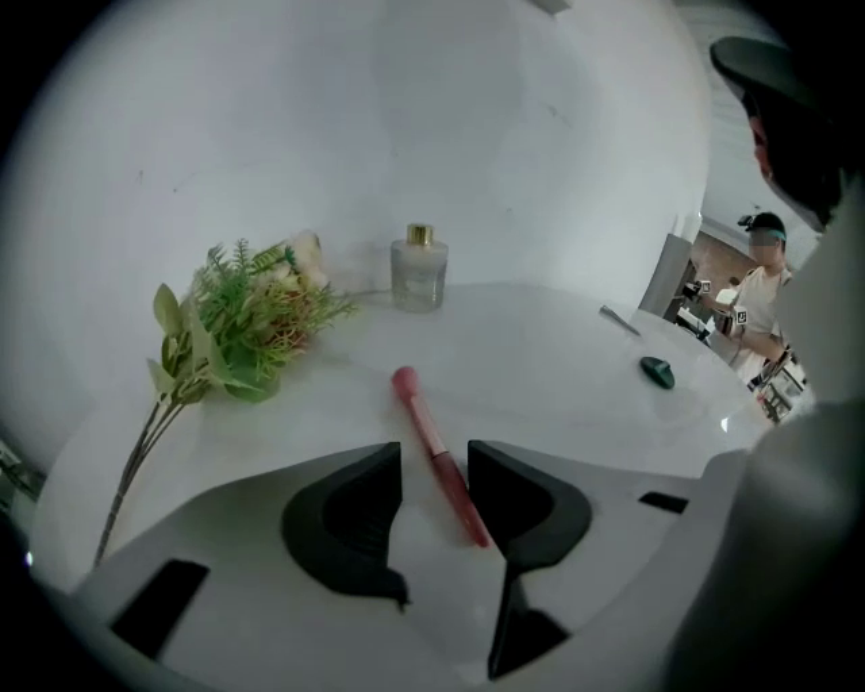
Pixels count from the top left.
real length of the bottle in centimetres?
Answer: 9.6 centimeters
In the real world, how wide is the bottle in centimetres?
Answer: 5.9 centimeters
